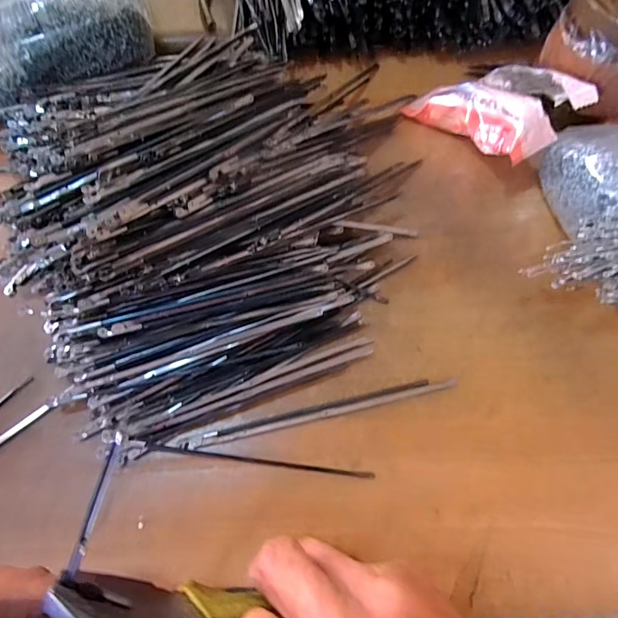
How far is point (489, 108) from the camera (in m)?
0.296
